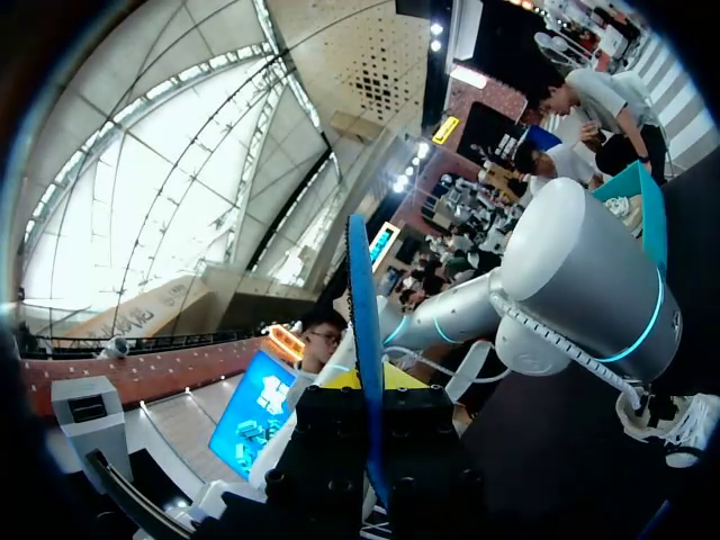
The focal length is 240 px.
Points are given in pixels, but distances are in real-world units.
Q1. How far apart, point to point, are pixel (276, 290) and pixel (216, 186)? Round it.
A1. 342 centimeters

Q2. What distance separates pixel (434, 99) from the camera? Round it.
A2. 506 centimeters

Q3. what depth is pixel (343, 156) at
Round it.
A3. 615 centimeters

